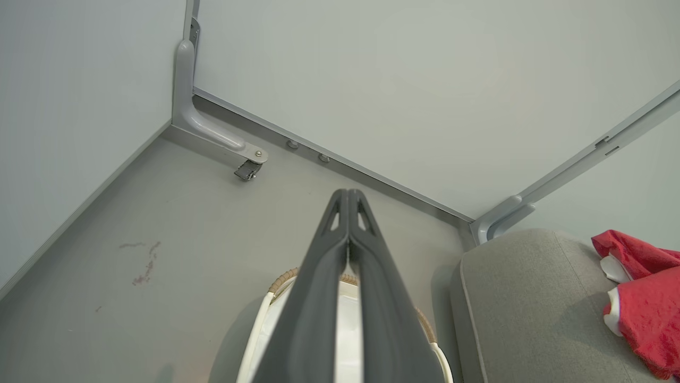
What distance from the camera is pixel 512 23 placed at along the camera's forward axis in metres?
0.480

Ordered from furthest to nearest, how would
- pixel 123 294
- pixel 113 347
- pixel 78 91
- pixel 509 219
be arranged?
pixel 509 219
pixel 123 294
pixel 113 347
pixel 78 91

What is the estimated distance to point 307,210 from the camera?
0.663 meters

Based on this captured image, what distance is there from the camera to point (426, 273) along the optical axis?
72.9 cm

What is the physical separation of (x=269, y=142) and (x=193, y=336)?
506 millimetres

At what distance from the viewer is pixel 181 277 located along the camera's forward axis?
0.440 metres

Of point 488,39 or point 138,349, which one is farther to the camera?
point 488,39

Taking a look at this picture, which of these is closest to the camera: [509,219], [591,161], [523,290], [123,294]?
[123,294]

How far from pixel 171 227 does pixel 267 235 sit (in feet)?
0.603

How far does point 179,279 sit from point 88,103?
11.83 inches

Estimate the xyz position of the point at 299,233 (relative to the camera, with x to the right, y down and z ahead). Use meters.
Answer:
(-0.098, 0.121, 0.610)

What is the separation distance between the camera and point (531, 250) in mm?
507

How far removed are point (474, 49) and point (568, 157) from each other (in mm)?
431

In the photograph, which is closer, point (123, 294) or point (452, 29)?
point (123, 294)

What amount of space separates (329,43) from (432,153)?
38.5 centimetres

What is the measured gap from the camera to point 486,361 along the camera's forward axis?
477mm

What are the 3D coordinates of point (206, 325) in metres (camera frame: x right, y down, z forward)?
(-0.221, 0.236, 0.416)

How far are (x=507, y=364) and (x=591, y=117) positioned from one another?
0.592 m

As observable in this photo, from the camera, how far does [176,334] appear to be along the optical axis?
1.279 ft

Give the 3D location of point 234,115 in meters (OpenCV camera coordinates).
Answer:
(-0.307, -0.193, 0.742)

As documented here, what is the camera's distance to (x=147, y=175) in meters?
0.520

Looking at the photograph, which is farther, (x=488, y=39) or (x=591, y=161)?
(x=591, y=161)

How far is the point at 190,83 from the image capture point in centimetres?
48.9
